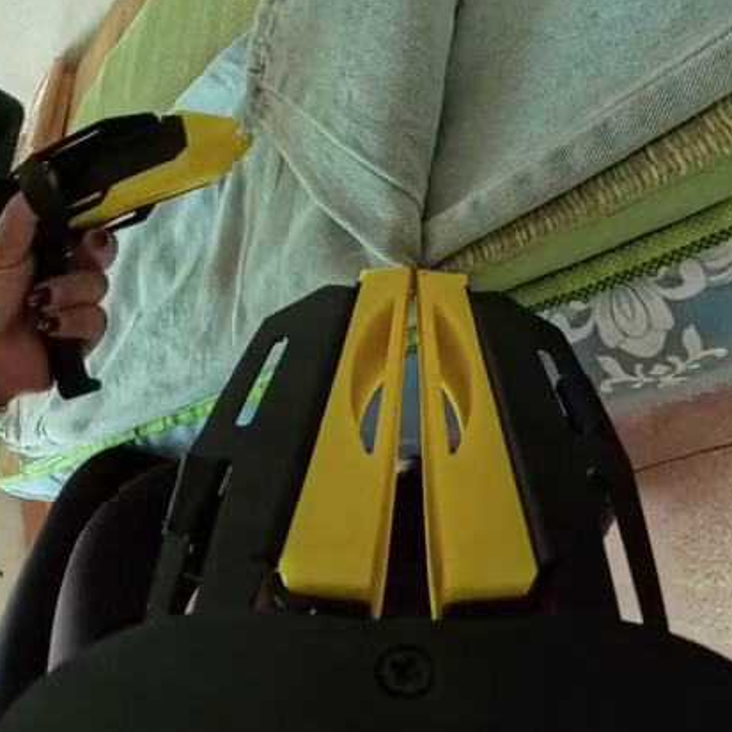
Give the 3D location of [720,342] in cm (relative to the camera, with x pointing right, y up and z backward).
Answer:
(15.8, 0.5, -18.8)

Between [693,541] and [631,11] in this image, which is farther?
[693,541]

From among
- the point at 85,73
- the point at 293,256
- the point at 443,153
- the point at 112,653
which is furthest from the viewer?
the point at 85,73

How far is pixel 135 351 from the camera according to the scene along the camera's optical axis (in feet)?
1.448

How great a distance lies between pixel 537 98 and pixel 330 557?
0.211 metres

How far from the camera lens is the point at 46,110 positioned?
1.152m

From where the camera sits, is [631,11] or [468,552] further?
[631,11]

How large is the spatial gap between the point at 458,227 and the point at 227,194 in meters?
0.226

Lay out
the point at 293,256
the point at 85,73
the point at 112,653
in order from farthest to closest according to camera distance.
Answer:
the point at 85,73
the point at 293,256
the point at 112,653

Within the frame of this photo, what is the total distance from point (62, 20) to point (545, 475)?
1.689m

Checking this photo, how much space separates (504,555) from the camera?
0.066 metres

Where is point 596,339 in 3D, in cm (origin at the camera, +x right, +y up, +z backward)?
(10.5, 1.0, -21.2)

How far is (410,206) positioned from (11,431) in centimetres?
101.2

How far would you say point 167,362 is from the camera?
39.3 cm

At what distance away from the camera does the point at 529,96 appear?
19.8 cm

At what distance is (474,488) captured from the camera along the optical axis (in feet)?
0.242

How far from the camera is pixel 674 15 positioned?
0.484 ft

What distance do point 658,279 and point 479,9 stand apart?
0.176m

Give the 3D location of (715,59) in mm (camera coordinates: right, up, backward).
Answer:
(132, 112, -134)

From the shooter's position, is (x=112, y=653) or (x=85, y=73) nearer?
(x=112, y=653)

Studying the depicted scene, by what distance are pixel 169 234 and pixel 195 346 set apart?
0.144 metres

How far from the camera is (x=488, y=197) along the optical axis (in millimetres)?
206

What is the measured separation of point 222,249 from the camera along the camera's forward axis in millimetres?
364
